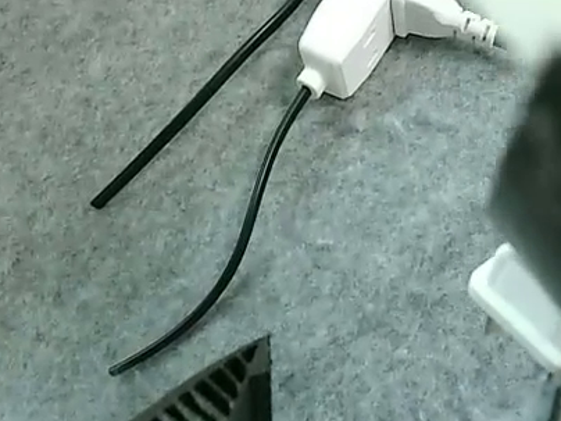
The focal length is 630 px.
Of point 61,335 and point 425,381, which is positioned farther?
point 61,335

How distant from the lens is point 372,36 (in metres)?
0.221

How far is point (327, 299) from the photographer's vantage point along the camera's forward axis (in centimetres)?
20.5

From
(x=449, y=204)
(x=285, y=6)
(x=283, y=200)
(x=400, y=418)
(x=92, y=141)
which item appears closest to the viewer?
(x=400, y=418)

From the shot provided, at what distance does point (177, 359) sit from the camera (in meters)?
0.217

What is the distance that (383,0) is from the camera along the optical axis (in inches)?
8.55

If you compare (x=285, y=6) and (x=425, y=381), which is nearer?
(x=425, y=381)

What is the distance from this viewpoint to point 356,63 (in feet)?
0.727

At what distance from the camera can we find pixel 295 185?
229 mm

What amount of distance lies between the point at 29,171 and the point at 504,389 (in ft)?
0.712

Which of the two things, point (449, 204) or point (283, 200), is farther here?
point (283, 200)

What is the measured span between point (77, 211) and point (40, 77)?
3.28 inches

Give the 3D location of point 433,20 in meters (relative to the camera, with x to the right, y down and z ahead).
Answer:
(0.053, -0.065, 0.221)

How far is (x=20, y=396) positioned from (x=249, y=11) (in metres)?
0.180

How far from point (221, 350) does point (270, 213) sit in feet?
0.171

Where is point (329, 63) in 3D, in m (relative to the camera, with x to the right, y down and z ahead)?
(0.017, -0.050, 0.218)

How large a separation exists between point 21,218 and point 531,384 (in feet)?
0.698

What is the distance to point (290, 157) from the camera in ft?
0.770

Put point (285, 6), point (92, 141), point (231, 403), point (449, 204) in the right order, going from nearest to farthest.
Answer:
point (231, 403) < point (449, 204) < point (285, 6) < point (92, 141)

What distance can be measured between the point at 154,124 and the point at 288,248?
88mm

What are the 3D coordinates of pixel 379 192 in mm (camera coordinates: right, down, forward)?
(34, -6, 215)

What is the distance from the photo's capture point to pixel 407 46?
0.776 ft

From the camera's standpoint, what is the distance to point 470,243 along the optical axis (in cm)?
19.5
